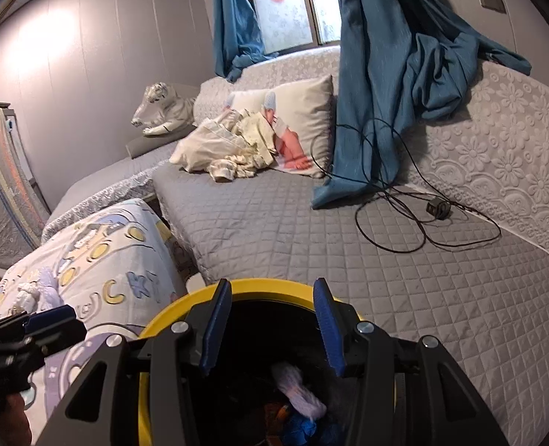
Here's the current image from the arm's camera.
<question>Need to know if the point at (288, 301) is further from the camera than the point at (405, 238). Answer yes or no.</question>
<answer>No</answer>
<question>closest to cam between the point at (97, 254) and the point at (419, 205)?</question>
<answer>The point at (97, 254)</answer>
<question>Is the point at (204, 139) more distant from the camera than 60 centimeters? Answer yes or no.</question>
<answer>Yes</answer>
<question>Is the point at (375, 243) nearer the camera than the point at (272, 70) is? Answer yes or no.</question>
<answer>Yes</answer>
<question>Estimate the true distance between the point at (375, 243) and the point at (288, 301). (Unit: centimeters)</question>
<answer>27.8 centimeters</answer>
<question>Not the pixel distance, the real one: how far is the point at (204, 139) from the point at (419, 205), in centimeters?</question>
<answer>83.0 centimeters</answer>
